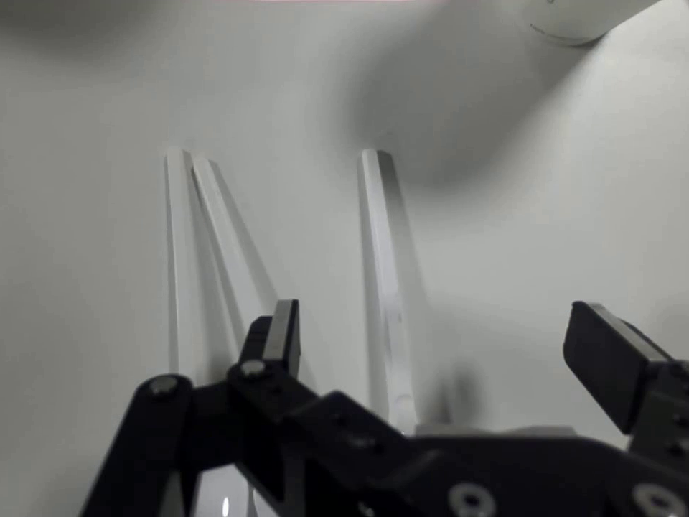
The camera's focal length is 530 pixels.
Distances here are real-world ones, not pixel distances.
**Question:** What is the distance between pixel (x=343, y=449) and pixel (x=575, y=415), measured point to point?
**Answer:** 159 millimeters

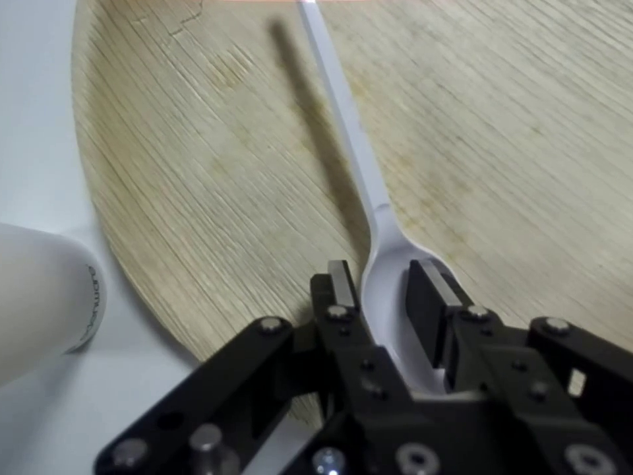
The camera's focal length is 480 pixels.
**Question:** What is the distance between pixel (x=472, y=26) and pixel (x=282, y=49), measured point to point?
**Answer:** 73 millimeters

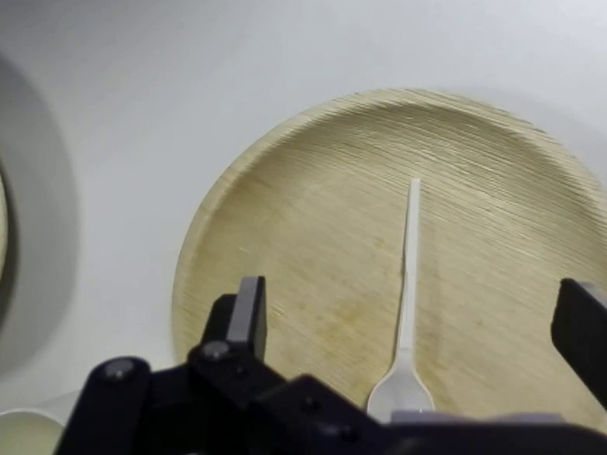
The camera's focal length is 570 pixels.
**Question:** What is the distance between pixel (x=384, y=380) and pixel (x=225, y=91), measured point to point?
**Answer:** 194 millimeters

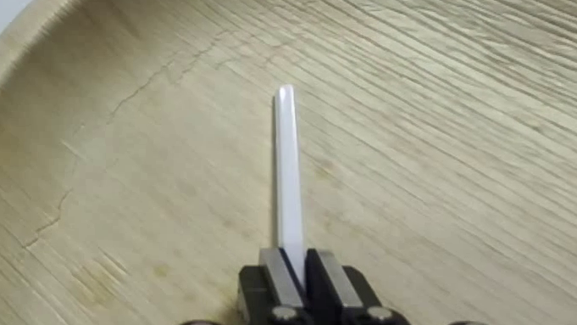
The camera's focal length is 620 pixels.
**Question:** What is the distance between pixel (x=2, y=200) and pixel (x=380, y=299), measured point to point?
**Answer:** 114 millimeters

